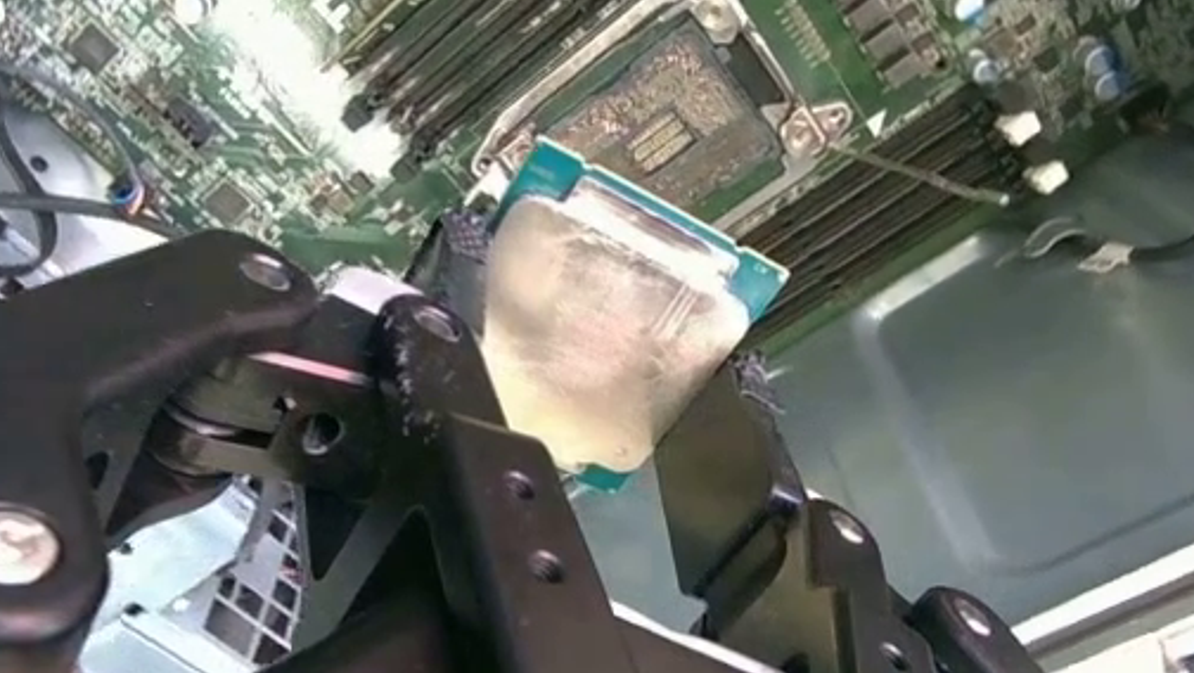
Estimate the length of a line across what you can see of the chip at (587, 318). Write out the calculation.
Real size ≈ 4.1 cm
Edge pixels: (486, 257), (701, 386)
Apparent size = √((701 - 486)² + (386 - 257)²) = 251 px
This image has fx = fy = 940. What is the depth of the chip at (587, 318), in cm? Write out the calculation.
Distance from the camera = focal length · real size / apparent size = 940 · 4.1 / 251 = 15.4 cm
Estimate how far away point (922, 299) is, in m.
0.312
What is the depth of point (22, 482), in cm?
6.4
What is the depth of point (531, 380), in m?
0.151
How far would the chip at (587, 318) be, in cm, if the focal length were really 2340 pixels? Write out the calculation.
Distance from the camera = focal length · real size / apparent size = 2340 · 4.1 / 251 = 38.2 cm
